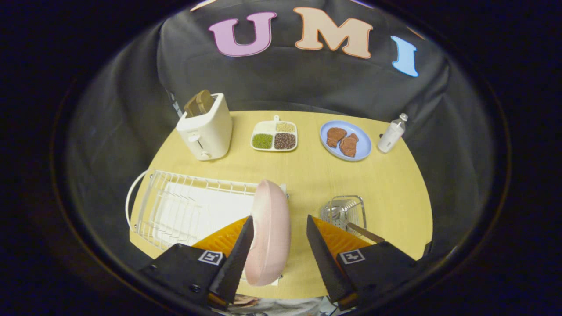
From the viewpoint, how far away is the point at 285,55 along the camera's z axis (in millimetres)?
443

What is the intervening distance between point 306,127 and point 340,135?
134mm

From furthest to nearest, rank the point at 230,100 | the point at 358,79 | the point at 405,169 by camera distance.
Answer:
the point at 230,100, the point at 358,79, the point at 405,169

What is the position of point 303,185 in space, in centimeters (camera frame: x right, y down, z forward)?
(5.0, 6.7, 37.8)

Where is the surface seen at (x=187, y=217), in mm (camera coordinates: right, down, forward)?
(-265, 166, 299)

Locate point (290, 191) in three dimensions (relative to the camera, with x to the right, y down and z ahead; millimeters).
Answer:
(14, 83, 367)

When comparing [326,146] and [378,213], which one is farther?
[326,146]

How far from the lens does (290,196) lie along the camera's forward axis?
14.10 inches

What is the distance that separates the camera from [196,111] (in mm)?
365

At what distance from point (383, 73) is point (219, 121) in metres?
0.740

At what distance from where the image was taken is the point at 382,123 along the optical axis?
1.911ft

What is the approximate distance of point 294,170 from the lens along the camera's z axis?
410 millimetres

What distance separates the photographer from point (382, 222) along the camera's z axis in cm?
30.0

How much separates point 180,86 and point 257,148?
2.236 feet

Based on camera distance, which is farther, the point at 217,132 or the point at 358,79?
the point at 358,79

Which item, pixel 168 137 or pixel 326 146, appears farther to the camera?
pixel 168 137

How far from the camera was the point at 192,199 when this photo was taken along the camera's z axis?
1.080 feet

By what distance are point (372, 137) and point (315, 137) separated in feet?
0.842

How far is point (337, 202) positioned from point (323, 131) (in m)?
0.316

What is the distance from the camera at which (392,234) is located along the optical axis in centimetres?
27.2

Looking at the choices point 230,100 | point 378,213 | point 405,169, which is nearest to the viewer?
point 378,213

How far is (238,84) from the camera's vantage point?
0.585 m

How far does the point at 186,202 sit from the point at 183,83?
2.382 ft
